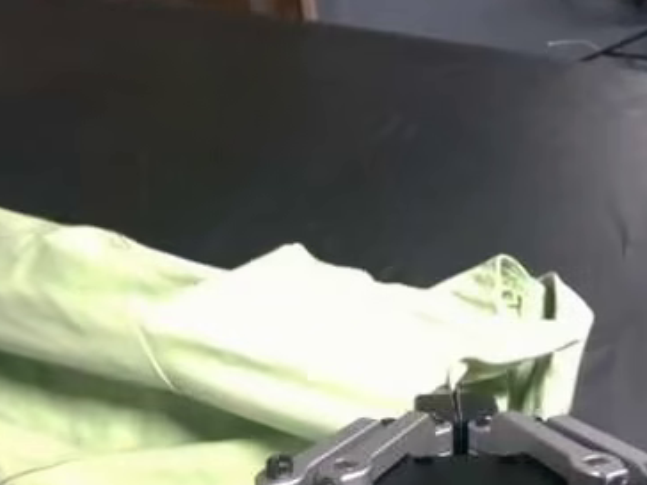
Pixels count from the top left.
Measured from the camera, the farther of the shirt at x=208, y=352 and the spot at x=135, y=203 is the spot at x=135, y=203.
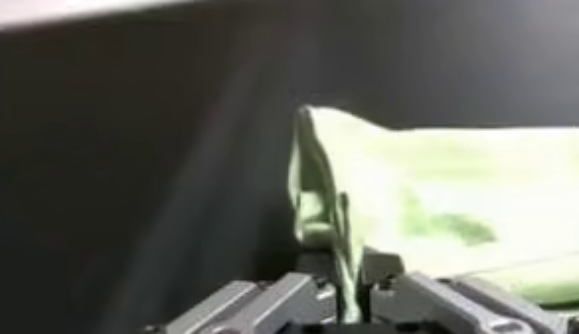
Measured from the camera, the farther of the spot at x=346, y=34 and the spot at x=83, y=174 is the spot at x=346, y=34.
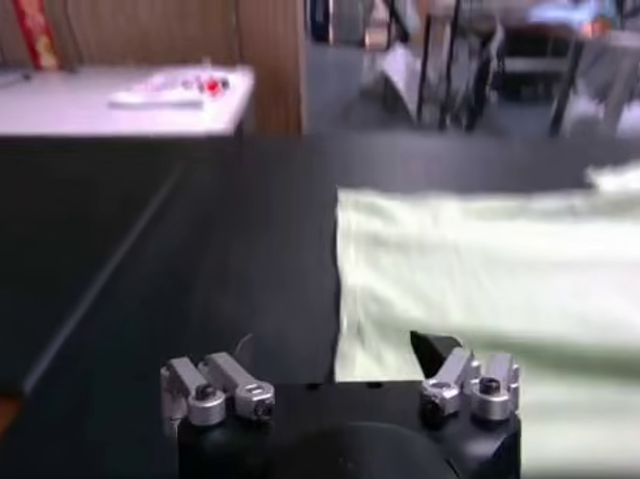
Measured from the camera, the farther of the spot at x=231, y=315 and the spot at x=132, y=409 is the spot at x=231, y=315.
